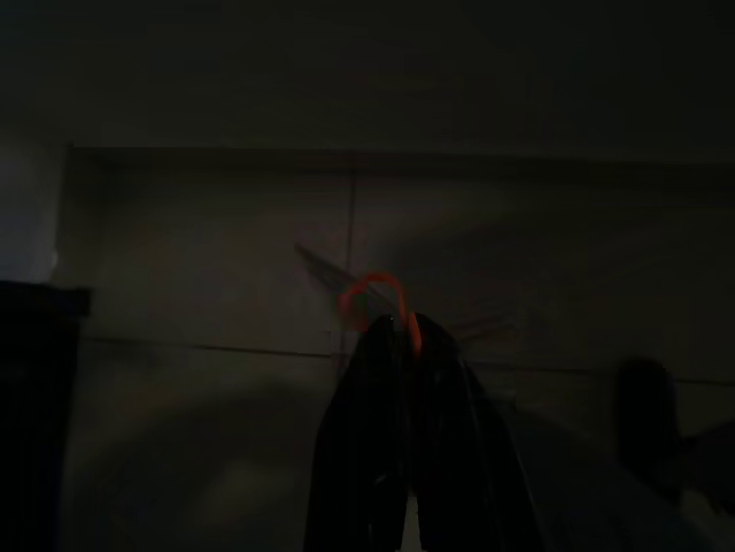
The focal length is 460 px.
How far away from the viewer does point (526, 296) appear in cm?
62.0

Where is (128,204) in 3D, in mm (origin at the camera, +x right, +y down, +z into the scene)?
(-380, -118, 722)

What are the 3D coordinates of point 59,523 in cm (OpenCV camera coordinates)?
(-44.7, 35.7, 65.7)

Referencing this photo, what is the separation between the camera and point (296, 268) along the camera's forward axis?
0.666 meters

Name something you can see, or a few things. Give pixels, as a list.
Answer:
- orange key ring (368, 288)
- key blade (320, 266)

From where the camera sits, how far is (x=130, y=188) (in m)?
0.728

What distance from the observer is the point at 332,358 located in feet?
2.114

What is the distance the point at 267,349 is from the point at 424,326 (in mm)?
589

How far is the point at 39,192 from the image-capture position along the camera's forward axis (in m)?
0.582

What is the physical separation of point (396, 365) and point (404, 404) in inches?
0.40

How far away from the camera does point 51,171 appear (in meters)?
0.584

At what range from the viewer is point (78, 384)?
2.190 feet

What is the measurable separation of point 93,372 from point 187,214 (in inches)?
10.78

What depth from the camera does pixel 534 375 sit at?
0.595 m

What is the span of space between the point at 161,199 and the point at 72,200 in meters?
0.127
